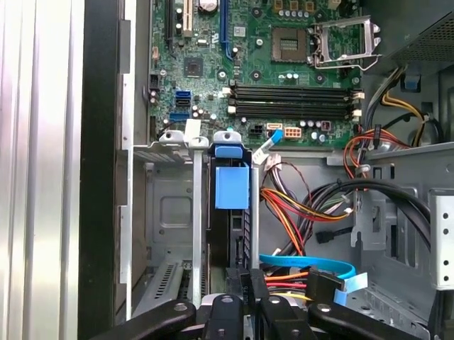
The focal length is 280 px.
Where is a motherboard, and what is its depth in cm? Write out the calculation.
Position in the image: (230, 67)
Edge pixels: (150, 74), (360, 74)
Span in pixels = 360 - 150 = 210 px
Real span: about 24.2 cm
Depth = focal length * real span / span in pixels = 280 * 24.2 / 210 = 32.3 cm
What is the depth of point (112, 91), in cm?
15.4
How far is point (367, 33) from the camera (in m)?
0.31
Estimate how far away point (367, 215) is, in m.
0.28
